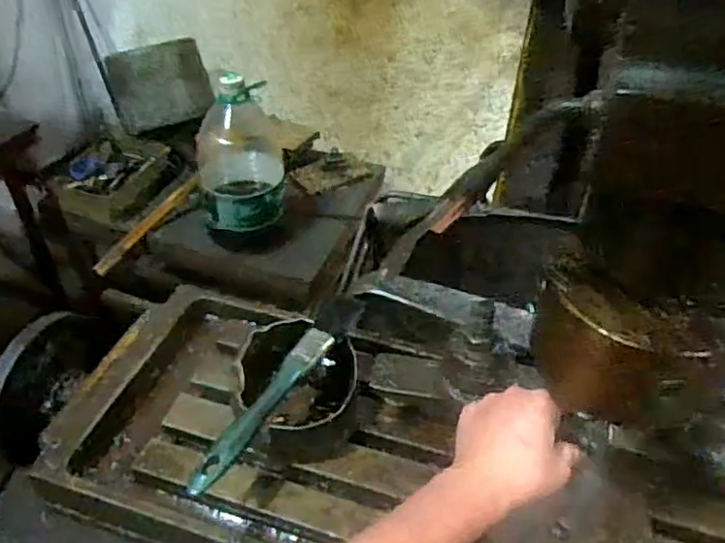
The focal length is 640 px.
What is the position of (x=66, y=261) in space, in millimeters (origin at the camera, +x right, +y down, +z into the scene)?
(-771, -27, 1654)

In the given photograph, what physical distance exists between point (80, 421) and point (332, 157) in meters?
1.120

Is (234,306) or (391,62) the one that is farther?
(391,62)

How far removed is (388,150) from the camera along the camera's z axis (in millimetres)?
1930

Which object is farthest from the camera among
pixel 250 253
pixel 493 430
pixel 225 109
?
pixel 250 253

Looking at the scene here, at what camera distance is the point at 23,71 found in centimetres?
190.7

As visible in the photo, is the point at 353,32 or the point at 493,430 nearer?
the point at 493,430

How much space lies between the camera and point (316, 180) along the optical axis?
5.101 ft

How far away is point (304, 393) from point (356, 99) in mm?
1310

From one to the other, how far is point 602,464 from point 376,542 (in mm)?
219

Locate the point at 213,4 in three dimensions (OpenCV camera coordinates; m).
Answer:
(-0.414, -0.741, 1.762)

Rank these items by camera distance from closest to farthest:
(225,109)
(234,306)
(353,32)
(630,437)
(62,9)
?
(630,437) → (234,306) → (225,109) → (353,32) → (62,9)

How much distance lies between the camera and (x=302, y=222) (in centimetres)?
154.0

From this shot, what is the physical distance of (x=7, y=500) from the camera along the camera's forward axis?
55.76 inches

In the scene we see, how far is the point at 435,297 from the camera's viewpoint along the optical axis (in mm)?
657

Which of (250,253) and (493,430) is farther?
(250,253)

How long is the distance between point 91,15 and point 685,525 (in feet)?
6.438

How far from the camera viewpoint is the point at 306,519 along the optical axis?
0.491m

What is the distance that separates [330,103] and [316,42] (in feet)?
0.553

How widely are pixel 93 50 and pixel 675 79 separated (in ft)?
6.452

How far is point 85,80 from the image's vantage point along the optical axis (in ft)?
6.339

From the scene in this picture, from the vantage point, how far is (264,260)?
4.907 ft

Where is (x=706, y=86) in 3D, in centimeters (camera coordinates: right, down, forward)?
(14.3, -7.7, 26.4)
